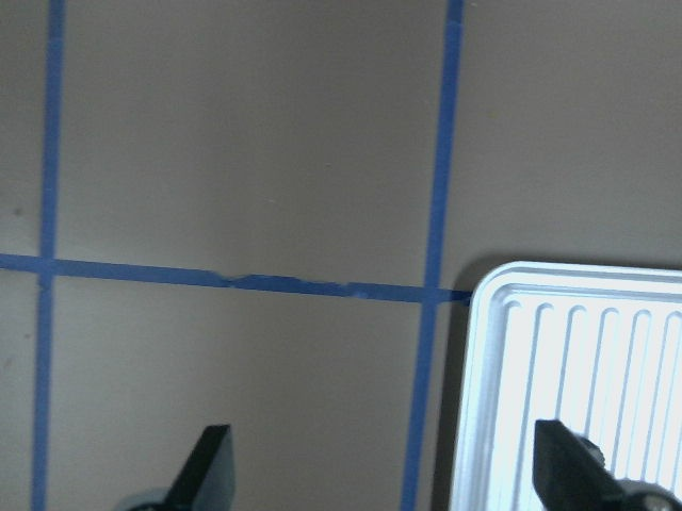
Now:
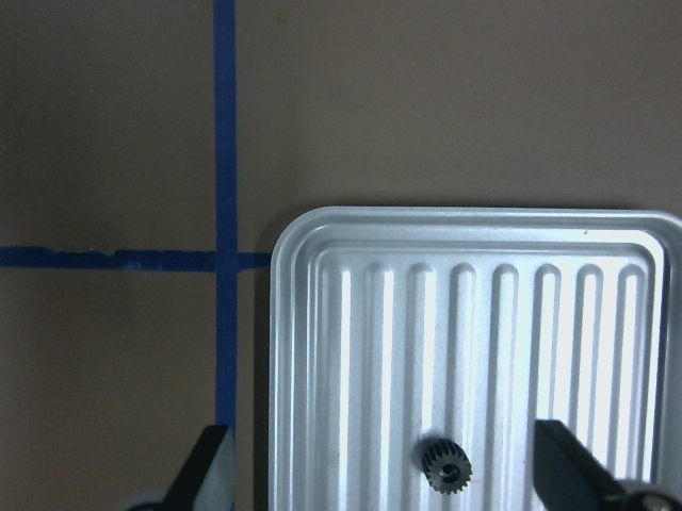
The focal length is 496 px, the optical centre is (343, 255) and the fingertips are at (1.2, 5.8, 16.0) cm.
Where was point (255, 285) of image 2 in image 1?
[450, 314]
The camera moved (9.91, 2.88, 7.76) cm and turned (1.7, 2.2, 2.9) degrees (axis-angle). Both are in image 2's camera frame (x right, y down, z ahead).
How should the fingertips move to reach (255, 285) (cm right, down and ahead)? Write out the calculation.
In image 1: (450, 314)
Lens distortion: small
Without the rotation = (450, 314) rotated by (-1.7, -2.2, -2.9) degrees = (434, 323)
Parallax in x = 434 - 255 = 179 px
Pixels from centre = 434 - 343 = 91 px
Depth = (focal length * move right - pixels from centre * move ahead) / parallax = (496 * 9.91 - 91 * 7.76) / 179 = (4915.36 - 706.16) / 179 = 4209.2 / 179 = 23.5 cm
Right of the camera = (x - centre x) * depth / focal length = (255 - 343) * 23.5 / 496 = -4.2 cm
Down from the camera = (y - centre y) * depth / focal length = (285 - 255) * 23.5 / 496 = 1.4 cm
From the fingertips = (right, down, depth) - fingertips = (-4.2, 1.4, 23.5) - (1.2, 5.8, 16.0) = (-5.4, -4.4, 7.5) cm
Between the fingers? no
